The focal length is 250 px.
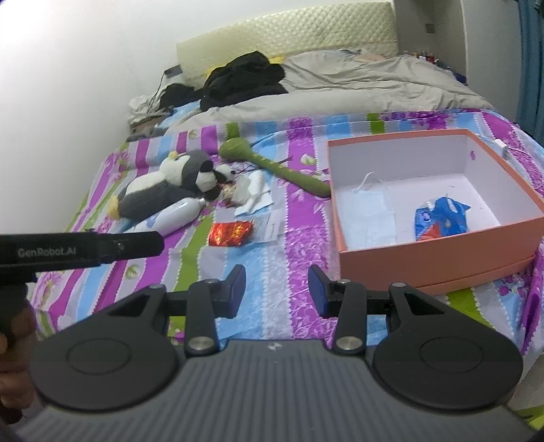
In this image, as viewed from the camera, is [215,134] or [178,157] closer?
[178,157]

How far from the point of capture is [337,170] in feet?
1.790

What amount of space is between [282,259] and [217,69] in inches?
51.72

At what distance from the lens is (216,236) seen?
521 millimetres

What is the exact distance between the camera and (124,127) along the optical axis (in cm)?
173.1

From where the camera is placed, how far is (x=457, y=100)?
0.707 meters

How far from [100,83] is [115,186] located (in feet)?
3.951

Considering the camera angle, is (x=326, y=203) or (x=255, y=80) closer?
(x=326, y=203)

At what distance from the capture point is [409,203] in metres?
0.472

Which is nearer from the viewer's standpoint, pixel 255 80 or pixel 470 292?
pixel 470 292

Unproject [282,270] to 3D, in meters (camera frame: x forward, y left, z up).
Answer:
(0.424, -0.010, -0.105)

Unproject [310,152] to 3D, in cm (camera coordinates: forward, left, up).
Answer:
(71.1, -9.9, 16.4)

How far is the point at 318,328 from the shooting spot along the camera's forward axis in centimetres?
32.6

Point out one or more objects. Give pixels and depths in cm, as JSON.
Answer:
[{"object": "striped bed", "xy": [295, 245], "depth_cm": 44.7}, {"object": "grey-and-white plush penguin", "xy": [163, 185], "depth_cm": 62.9}]

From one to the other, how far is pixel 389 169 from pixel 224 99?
0.914m

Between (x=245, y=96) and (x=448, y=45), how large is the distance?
1.807m

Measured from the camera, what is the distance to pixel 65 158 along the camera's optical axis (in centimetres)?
113.2

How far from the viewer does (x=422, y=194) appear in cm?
48.1
